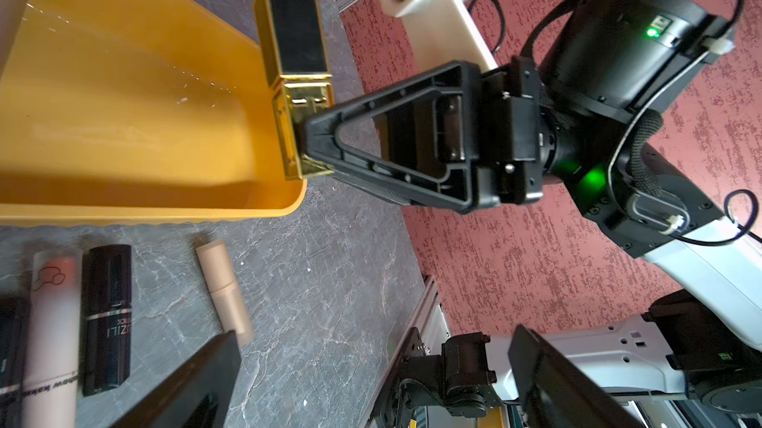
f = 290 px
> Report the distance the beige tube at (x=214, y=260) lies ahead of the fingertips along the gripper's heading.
The fingertips would draw even with the beige tube at (x=214, y=260) after a forward move of 4.7 inches.
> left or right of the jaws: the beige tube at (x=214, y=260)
In this image, the beige tube at (x=214, y=260) sits on the gripper's left.
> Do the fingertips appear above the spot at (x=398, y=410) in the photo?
Yes.
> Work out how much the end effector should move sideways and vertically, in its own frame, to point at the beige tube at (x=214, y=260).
To center the beige tube at (x=214, y=260) on the tool axis, the gripper moves 5.1 inches to the left and 2.8 inches down.
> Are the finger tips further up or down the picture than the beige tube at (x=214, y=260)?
The finger tips are further down in the picture.
